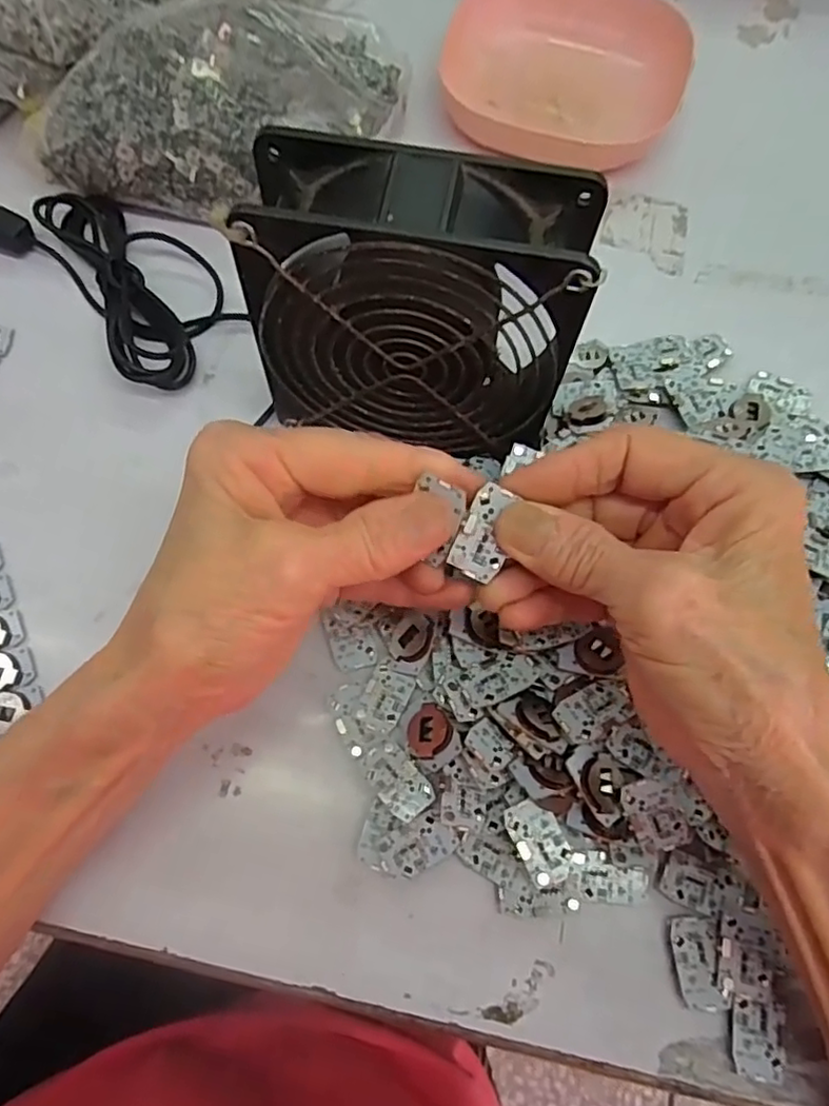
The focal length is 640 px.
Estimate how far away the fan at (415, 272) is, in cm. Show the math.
Edges: (225, 219), (600, 282)
True size ≈ 15.0 cm
Apparent size = √((600 - 225)² + (282 - 219)²) = 380 px
Distance from the camera = focal length · true size / apparent size = 640 · 15.0 / 380 = 25.3 cm
